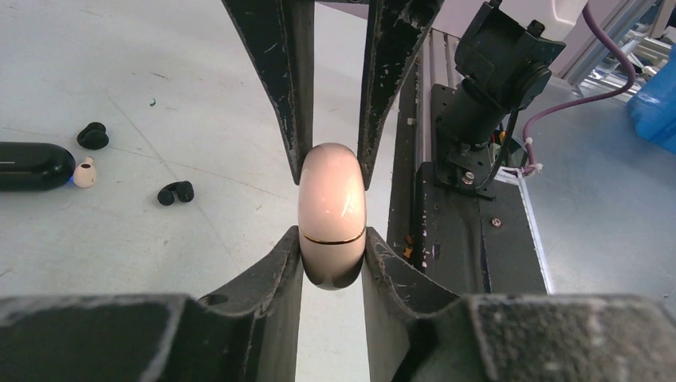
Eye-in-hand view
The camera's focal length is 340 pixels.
[request] Hey, is the black case at (28, 166) within 50 cm of your fingertips right now? Write 1 for yes and 0 for no.
[reply] 1
[request] how far forward along the gripper's pointing direction is the white earbud at (83, 172) relative to the finger tips
(in centimetres) Number only.
[reply] 9.1
[request] How far across, left or right, is the white earbud at (83, 172) from the jaws? (in centimetres)
[reply] 18.9 left
[request] Compute the depth of the pinkish charging case at (332, 203) in camera coordinates. (in centimetres) Number only.
[reply] 10.9
